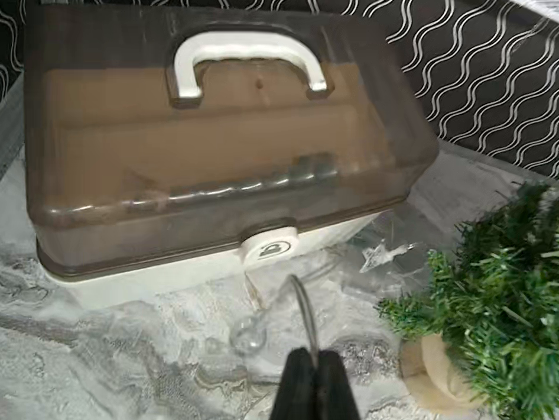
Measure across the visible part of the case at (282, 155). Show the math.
True size: about 30.5 cm
Opposite edges: (25, 155), (436, 155)
Apparent size = 436 - 25 = 411 px
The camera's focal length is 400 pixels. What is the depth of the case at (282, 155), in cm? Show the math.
Depth = focal length * true size / apparent size = 400 * 30.5 / 411 = 29.7 cm
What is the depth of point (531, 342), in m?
0.277
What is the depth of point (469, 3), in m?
0.524
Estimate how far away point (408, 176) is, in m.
0.365
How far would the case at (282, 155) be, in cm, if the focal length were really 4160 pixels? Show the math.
Depth = focal length * true size / apparent size = 4160 * 30.5 / 411 = 308.7 cm
